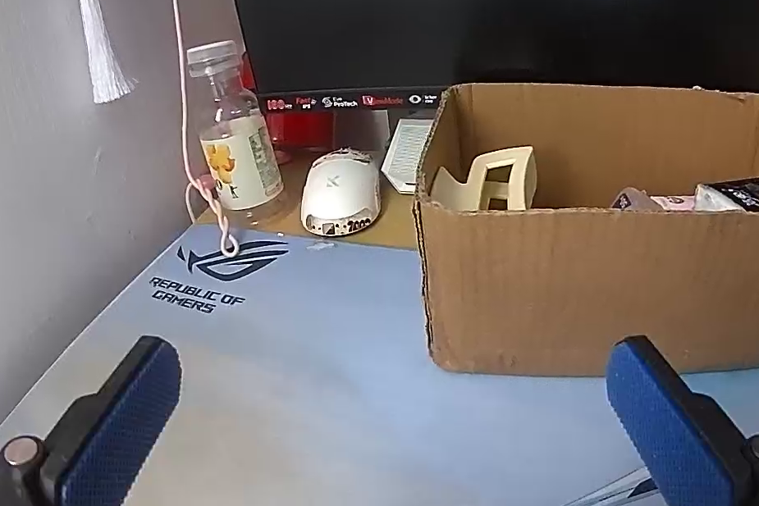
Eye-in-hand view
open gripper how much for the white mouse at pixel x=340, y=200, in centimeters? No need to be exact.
6 cm or so.
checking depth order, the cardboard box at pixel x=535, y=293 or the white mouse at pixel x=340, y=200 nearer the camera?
The cardboard box, it seems.
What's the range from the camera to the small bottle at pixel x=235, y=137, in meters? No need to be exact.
Estimated at 0.37 m.
